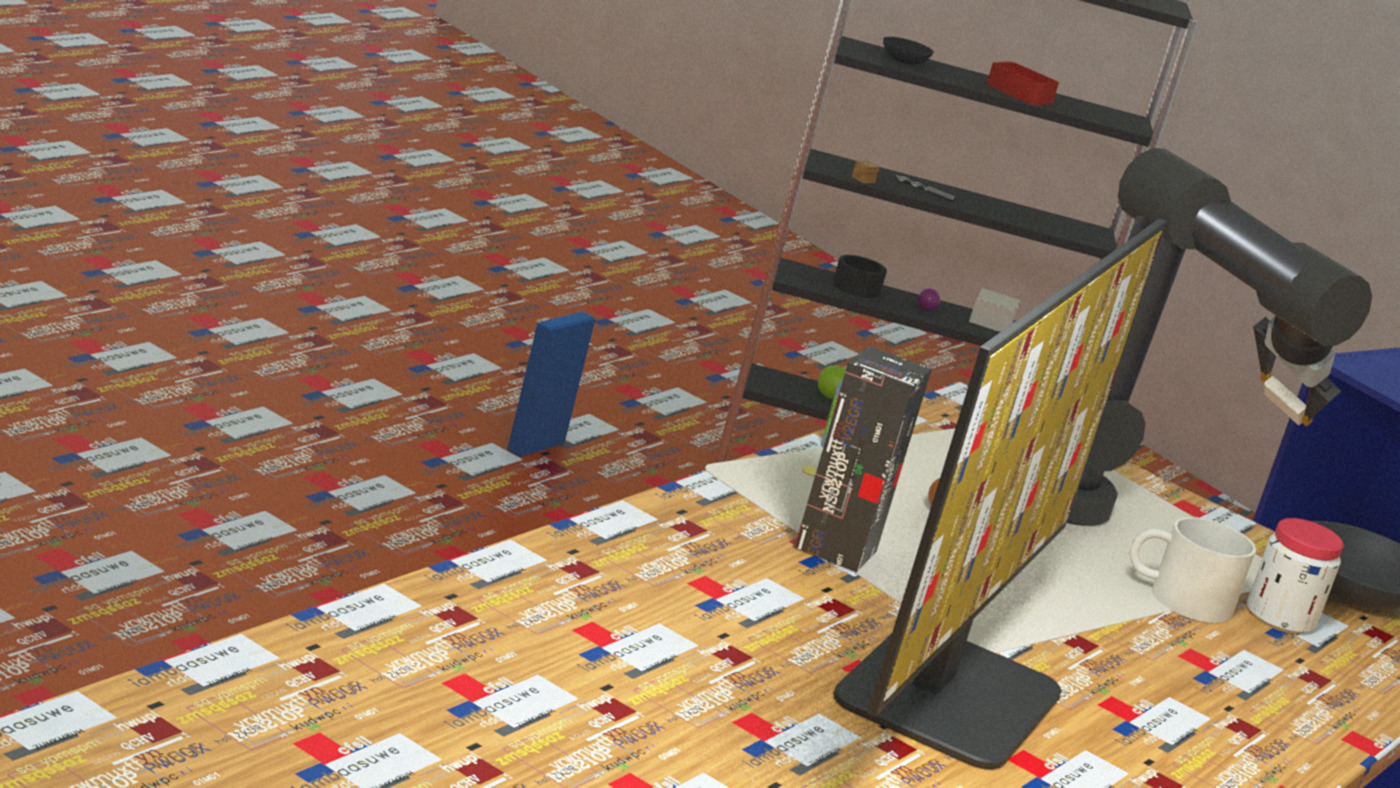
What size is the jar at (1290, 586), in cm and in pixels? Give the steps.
Real size ≈ 12.1 cm
Endpoints: (1275, 628), (1315, 523)
Size in pixels = √((1315 − 1275)² + (628 − 523)²) = 112 px
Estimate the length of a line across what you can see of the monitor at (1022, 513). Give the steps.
Real size ≈ 53.0 cm
Endpoints: (924, 744), (1145, 228)
Size in pixels = √((1145 − 924)² + (744 − 228)²) = 561 px
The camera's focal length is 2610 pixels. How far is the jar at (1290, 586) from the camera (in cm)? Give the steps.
Depth = focal length × real size / size in pixels = 2610 × 12.1 / 112 = 282.0 cm
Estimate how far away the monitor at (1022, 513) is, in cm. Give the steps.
Depth = focal length × real size / size in pixels = 2610 × 53.0 / 561 = 246.6 cm
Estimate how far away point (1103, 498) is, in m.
2.91
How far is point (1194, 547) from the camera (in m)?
2.73
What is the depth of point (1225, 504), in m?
5.68
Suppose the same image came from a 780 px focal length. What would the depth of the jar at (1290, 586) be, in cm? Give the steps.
Depth = focal length × real size / size in pixels = 780 × 12.1 / 112 = 84.3 cm
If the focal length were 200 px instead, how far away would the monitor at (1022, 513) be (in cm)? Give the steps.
Depth = focal length × real size / size in pixels = 200 × 53.0 / 561 = 18.9 cm
